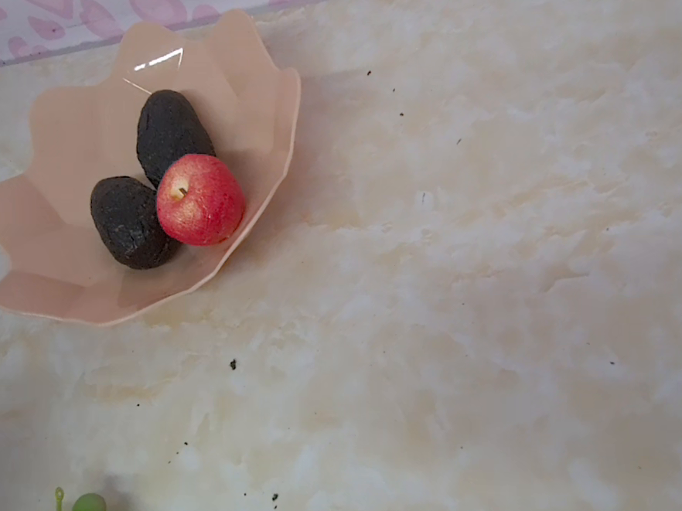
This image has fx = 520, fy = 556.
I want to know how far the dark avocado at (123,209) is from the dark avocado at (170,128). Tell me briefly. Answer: 66 mm or so.
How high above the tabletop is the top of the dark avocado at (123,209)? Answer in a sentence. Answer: It reaches 57 mm.
